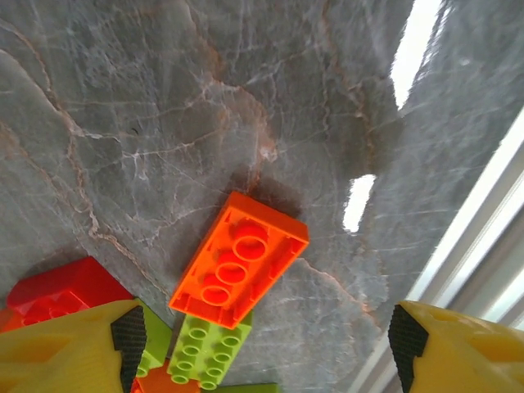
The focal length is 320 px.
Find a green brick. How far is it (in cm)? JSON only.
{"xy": [208, 347], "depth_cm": 16.3}
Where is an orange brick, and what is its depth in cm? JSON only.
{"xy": [254, 241], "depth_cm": 12.2}
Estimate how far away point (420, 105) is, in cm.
9.7
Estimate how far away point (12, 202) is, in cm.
12.7
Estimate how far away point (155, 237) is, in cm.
13.4
